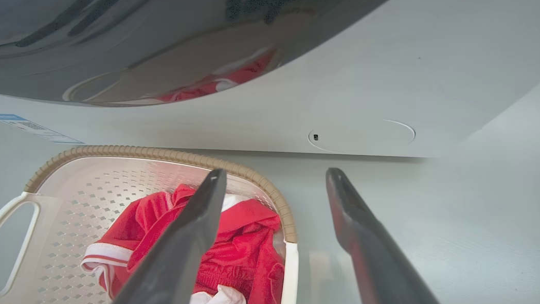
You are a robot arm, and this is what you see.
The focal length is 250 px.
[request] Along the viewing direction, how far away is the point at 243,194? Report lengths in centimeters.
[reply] 26.3 centimeters
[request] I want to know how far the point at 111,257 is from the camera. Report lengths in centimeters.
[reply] 25.3 centimeters
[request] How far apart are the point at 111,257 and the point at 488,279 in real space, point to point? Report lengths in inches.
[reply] 15.6 inches
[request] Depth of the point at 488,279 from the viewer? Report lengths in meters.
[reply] 0.241 meters
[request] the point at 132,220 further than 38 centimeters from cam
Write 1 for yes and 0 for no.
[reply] 0
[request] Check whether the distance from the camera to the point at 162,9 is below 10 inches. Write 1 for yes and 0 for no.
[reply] 1
